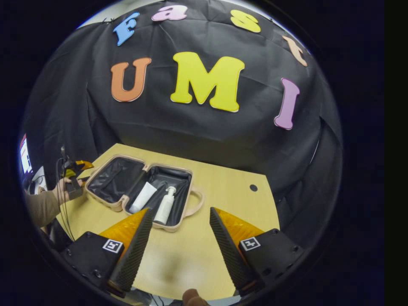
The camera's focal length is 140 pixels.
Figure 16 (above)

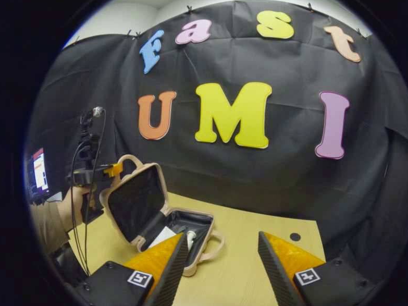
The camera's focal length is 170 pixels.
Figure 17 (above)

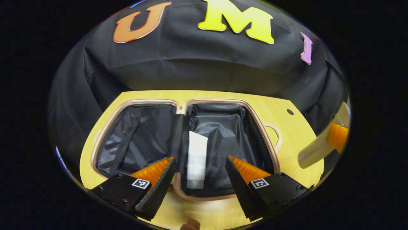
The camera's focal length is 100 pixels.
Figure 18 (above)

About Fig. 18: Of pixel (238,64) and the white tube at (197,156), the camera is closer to the white tube at (197,156).
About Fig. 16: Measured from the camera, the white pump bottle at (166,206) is 19.1 in away.
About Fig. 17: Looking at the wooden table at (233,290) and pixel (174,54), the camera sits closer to the wooden table at (233,290).
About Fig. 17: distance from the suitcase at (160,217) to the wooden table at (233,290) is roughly 16.8 in
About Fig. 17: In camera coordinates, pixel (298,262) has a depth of 3.1 in.
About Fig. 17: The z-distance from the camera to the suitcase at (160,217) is 25.1 in.
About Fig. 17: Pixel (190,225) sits 27.4 in from the camera.
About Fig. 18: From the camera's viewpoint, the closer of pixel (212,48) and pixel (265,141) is pixel (265,141).
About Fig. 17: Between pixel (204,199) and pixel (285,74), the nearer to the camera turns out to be pixel (285,74).
